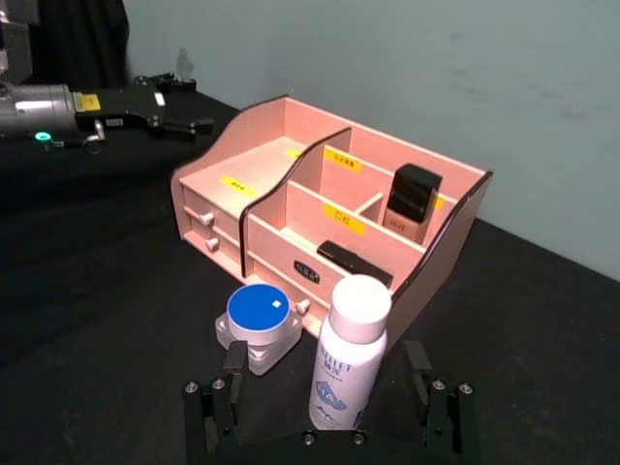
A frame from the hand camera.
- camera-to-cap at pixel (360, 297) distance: 22.4 centimetres
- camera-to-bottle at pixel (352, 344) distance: 22.7 centimetres
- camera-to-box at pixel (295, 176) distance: 40.3 centimetres
